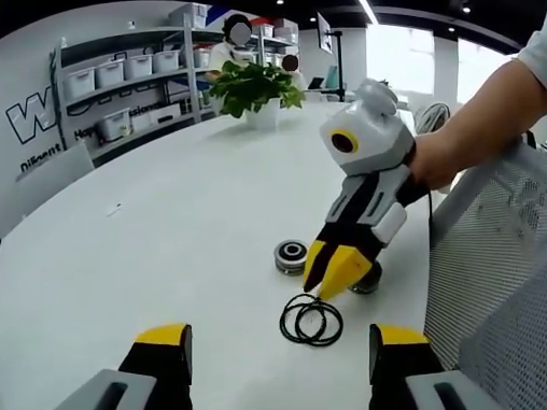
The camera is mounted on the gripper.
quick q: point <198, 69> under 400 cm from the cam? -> yes
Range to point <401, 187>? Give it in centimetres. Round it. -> Seen from the camera, point <401, 187> lies at a depth of 17 cm.
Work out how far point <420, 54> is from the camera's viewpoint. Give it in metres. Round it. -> The z-distance from the camera to point <420, 54> is 3.50 m.
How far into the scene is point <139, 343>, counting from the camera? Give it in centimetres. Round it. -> The depth of point <139, 343> is 7 cm.
